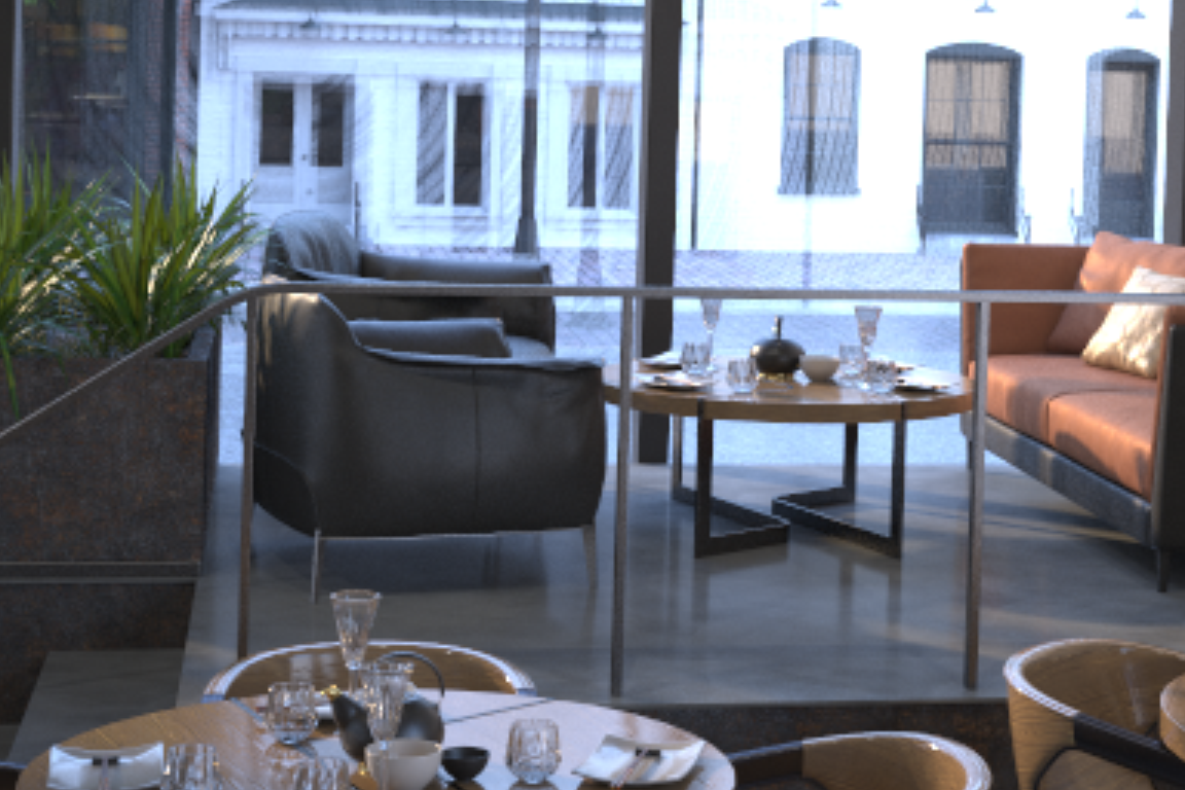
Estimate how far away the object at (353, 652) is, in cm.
449.3
